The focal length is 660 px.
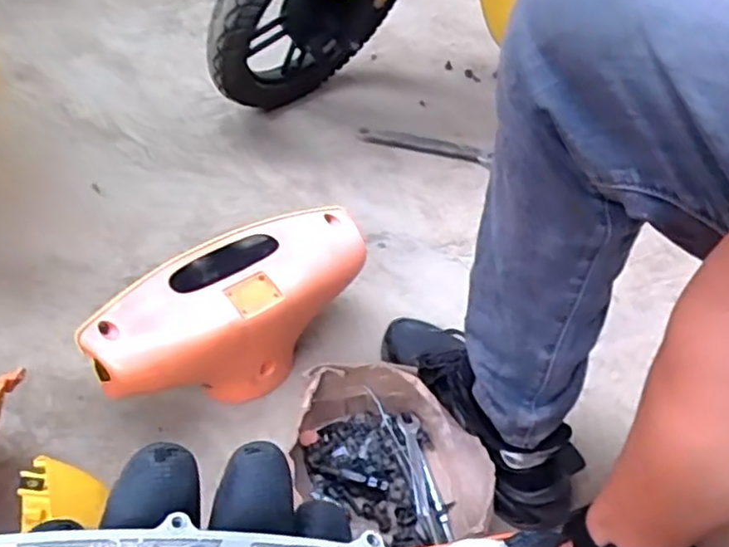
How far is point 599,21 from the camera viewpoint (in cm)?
35.2

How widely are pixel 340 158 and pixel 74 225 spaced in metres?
0.414

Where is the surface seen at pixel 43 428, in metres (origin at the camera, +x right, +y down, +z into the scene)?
(-0.335, 0.162, 0.688)

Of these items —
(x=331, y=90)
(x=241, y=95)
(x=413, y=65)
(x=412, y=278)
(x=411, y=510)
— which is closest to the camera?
(x=411, y=510)

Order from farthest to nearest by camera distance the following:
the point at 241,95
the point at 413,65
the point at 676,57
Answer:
the point at 413,65 > the point at 241,95 > the point at 676,57

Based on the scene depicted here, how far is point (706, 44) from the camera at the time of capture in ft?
1.113

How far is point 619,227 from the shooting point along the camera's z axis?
44.5 centimetres

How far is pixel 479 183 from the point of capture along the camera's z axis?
1010 mm

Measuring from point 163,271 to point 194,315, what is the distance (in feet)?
0.205

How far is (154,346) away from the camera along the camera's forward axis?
59.6cm

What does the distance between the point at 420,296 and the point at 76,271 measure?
0.448 m

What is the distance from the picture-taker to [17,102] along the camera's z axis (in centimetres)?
108.8

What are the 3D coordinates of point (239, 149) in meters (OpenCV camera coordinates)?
(-0.202, -0.200, 1.065)

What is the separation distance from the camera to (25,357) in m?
0.742

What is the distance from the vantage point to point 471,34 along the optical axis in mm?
1413

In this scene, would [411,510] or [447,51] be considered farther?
[447,51]

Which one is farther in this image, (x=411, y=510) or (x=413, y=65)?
(x=413, y=65)

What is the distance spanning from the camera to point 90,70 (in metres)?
1.228

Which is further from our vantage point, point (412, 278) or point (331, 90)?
point (331, 90)

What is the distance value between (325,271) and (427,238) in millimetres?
291

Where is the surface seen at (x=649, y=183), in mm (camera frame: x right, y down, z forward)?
(166, -52, 382)

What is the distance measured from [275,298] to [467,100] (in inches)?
28.76

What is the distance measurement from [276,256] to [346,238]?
0.083 m
